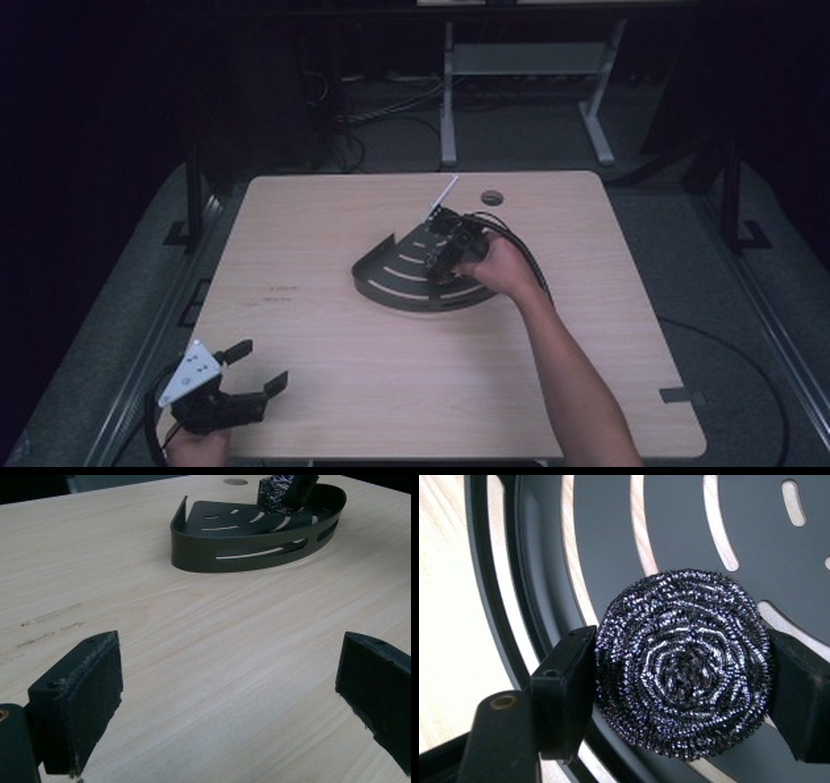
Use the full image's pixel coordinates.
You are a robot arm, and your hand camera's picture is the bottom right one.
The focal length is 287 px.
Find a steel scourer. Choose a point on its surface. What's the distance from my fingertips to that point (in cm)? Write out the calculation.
Where the fingertips would meet: at (670, 647), depth ~ 11.2 cm
Steel scourer: at (684, 670), depth ~ 6.8 cm
Ahead = object depth - fingertip depth = 6.8 - 11.2 = -4.4 cm
Right of the fingertips ~ 0.0 cm
Down from the fingertips ~ 0.2 cm
Distance = sqrt(ahead**2 + right**2 + down**2) = sqrt((-4.4)**2 + 0.0**2 + 0.2**2) = 4.4 cm
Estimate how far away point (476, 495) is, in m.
0.129
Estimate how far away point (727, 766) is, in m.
0.141
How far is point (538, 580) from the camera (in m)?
0.160
